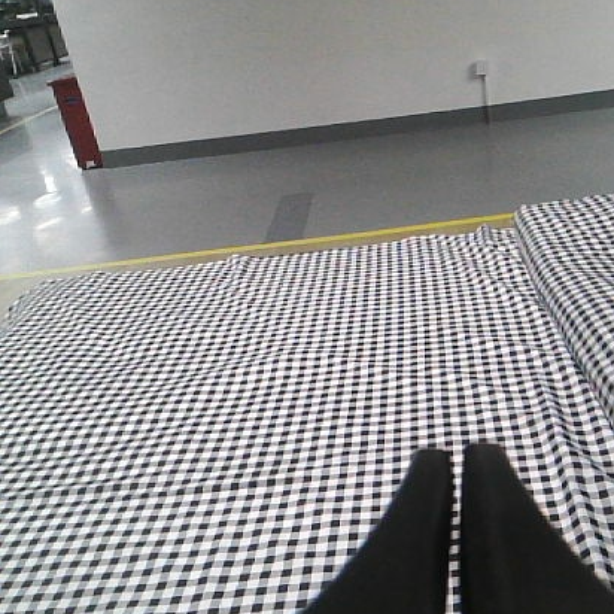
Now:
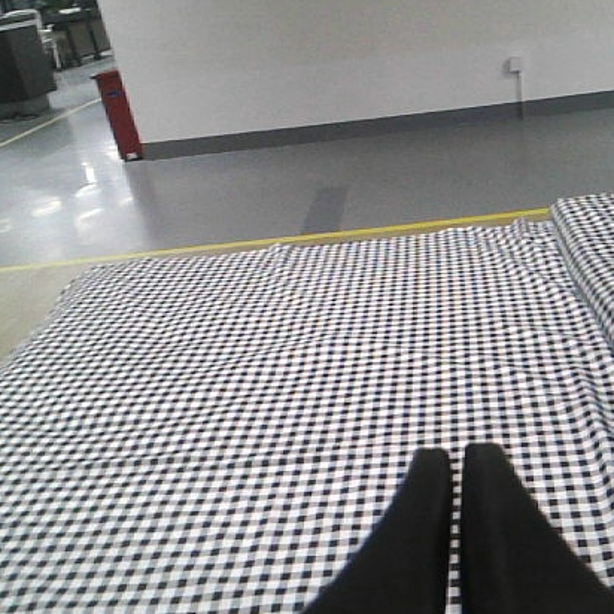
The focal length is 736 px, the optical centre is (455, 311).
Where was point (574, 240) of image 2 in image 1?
[537, 248]
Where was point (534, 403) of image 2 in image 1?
[495, 417]
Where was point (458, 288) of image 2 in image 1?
[420, 298]
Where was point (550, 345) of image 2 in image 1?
[513, 356]
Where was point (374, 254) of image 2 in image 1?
[335, 264]
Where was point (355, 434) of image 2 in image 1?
[314, 454]
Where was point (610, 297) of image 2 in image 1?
[573, 306]
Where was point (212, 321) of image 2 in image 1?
[165, 337]
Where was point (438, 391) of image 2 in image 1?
[399, 406]
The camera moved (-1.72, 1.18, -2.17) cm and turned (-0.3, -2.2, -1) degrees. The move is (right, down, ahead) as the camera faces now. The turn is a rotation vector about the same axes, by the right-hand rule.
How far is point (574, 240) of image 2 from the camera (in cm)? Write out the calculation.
In image 1: (537, 248)
Lens distortion: small
Without the rotation = (537, 248) rotated by (0.3, 2.2, 1) degrees = (567, 245)
Shift in x = 567 - 574 = -7 px, too small to triangulate
Depth ≈ 128.1 cm
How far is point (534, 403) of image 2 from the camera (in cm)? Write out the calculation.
In image 1: (495, 417)
Lens distortion: small
Without the rotation = (495, 417) rotated by (0.3, 2.2, 1) degrees = (522, 414)
Shift in x = 522 - 534 = -12 px
Pixels from centre = 522 - 455 = 67 px
Depth = (focal length · move right - pixels from centre · move ahead) / shift = (736 · (-1.72) - 67 · (-2.17)) / (-12) = (-1265.92 - (-145.39)) / (-12) = -1120.53 / (-12) = 93.4 cm
